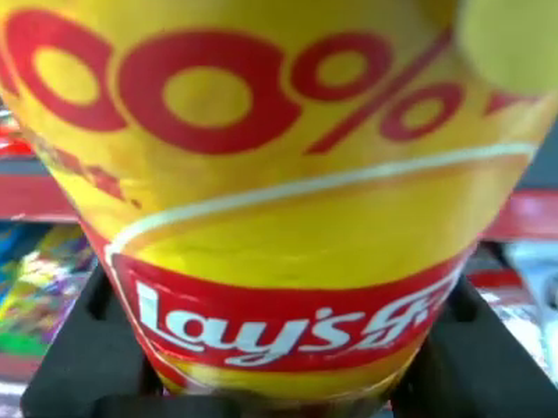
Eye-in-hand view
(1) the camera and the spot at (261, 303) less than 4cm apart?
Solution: No.
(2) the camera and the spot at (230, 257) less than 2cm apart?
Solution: No.
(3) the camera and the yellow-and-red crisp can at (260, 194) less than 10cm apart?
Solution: Yes.
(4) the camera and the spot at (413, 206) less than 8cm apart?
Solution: Yes.
